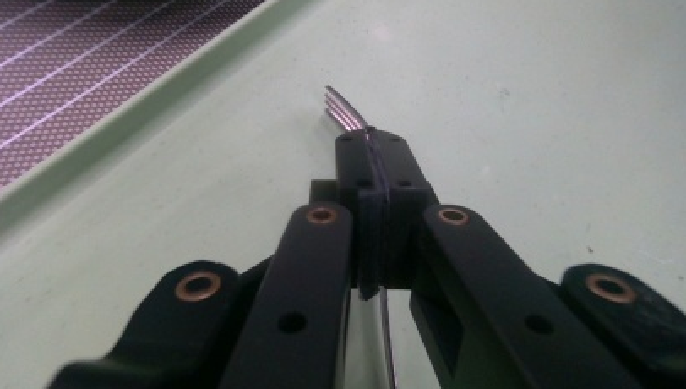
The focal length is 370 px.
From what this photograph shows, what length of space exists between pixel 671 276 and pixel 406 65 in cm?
13.8

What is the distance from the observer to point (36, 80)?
12.3 centimetres

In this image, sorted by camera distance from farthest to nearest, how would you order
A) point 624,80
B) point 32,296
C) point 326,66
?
1. point 624,80
2. point 326,66
3. point 32,296

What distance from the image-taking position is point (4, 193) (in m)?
0.103

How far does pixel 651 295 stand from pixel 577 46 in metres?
0.152

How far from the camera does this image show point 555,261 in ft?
0.462

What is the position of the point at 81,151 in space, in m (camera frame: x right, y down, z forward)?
(-0.081, -0.013, 0.112)

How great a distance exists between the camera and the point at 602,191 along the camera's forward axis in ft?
0.504

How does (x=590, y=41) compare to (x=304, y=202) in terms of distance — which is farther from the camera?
(x=590, y=41)

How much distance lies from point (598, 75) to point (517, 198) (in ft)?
0.264

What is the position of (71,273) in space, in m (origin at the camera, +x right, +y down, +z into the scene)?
(-0.082, 0.024, 0.108)

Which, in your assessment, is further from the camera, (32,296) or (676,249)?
(676,249)

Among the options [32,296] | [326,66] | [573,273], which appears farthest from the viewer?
[326,66]

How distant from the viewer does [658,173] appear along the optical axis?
0.162 meters

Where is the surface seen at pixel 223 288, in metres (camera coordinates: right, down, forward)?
(-0.020, 0.016, 0.062)

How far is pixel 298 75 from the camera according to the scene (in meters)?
0.139

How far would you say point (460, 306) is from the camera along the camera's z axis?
64 mm

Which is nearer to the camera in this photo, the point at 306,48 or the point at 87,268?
the point at 87,268

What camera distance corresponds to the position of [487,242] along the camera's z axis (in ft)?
0.236

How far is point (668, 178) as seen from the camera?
162mm

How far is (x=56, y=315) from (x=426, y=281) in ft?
0.348

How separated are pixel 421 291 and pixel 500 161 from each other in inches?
3.33

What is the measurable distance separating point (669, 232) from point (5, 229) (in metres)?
0.243
